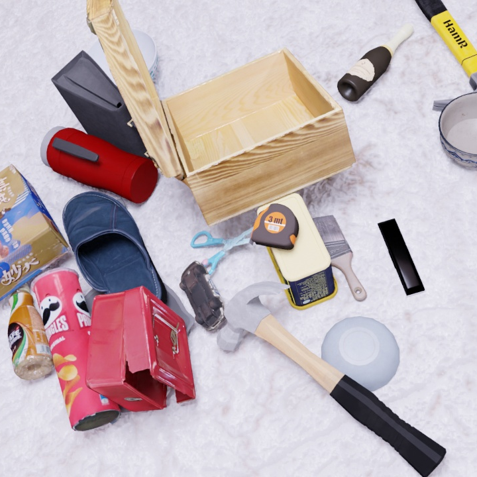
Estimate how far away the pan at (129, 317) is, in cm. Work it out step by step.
Opposite edges: (115, 201), (136, 411)
Real span across the view ≈ 32.8 cm
Span in the image = √((136 − 115)² + (411 − 201)²) = 211 px
Focal length ≈ 610 px
Depth = focal length × real span / span in the image = 610 × 32.8 / 211 = 94.8 cm
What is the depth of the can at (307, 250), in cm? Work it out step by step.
Opposite edges: (277, 199), (320, 303)
Real span across the view ≈ 16.1 cm
Span in the image = √((320 − 277)² + (303 − 199)²) = 113 px
Depth = focal length × real span / span in the image = 610 × 16.1 / 113 = 86.9 cm
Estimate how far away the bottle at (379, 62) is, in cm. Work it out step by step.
Opposite edges: (410, 25), (342, 96)
Real span across the view ≈ 16.7 cm
Span in the image = √((410 − 342)² + (96 − 25)²) = 98 px
Depth = focal length × real span / span in the image = 610 × 16.7 / 98 = 103.9 cm
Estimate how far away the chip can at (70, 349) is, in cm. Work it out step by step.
Opposite edges: (52, 269), (97, 427)
Real span across the view ≈ 23.5 cm
Span in the image = √((97 − 52)² + (427 − 269)²) = 164 px
Depth = focal length × real span / span in the image = 610 × 23.5 / 164 = 87.4 cm
